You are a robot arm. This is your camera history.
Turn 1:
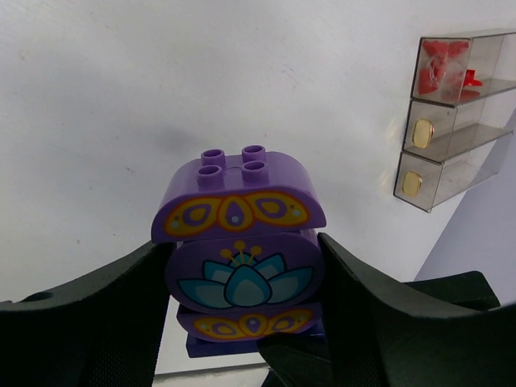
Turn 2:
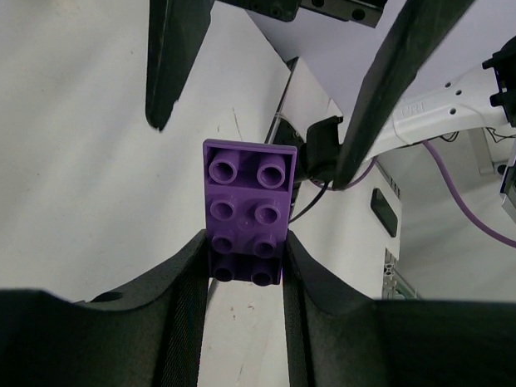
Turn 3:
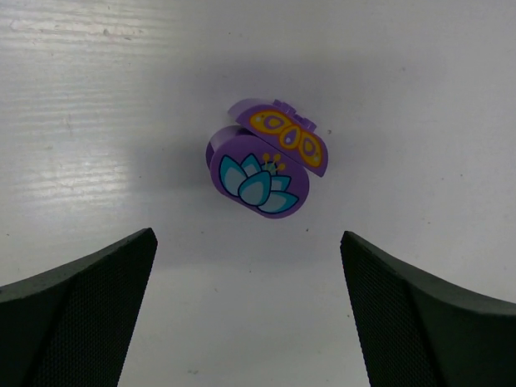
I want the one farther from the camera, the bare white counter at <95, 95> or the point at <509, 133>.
The point at <509, 133>.

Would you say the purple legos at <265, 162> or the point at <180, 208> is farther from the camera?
The point at <180, 208>.

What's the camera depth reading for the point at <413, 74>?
0.218 m.

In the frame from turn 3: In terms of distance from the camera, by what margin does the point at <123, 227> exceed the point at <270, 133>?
0.035 m.

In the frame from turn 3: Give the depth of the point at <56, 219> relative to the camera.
0.200 m.

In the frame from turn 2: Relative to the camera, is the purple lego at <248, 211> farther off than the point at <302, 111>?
Nope.

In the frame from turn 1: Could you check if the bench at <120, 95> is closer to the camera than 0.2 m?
Nope.

